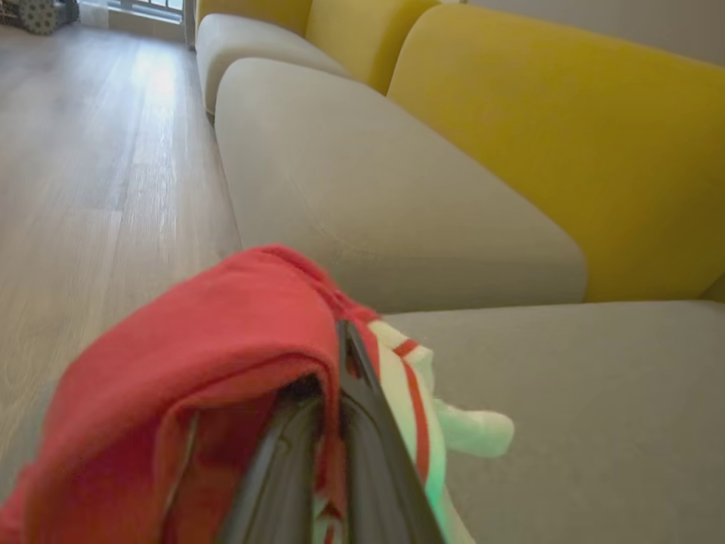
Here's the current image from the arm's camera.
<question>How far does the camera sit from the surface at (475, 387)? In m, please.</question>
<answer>0.299 meters.</answer>
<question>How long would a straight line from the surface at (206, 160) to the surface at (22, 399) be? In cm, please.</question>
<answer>100.3 centimeters.</answer>
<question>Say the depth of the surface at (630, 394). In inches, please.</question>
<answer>14.1 inches.</answer>
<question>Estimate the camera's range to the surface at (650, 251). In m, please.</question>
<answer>0.672 meters.</answer>
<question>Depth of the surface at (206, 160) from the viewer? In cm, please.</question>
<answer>131.0 centimeters.</answer>
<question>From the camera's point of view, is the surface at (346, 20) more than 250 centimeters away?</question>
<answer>No.</answer>
